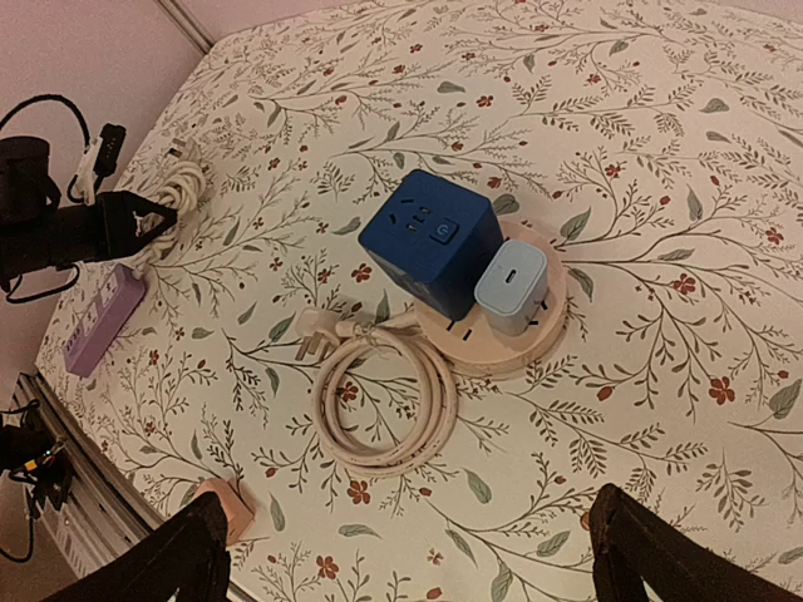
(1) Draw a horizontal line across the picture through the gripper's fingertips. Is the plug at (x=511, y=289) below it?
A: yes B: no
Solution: B: no
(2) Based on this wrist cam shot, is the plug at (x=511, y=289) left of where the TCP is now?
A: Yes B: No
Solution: B: No
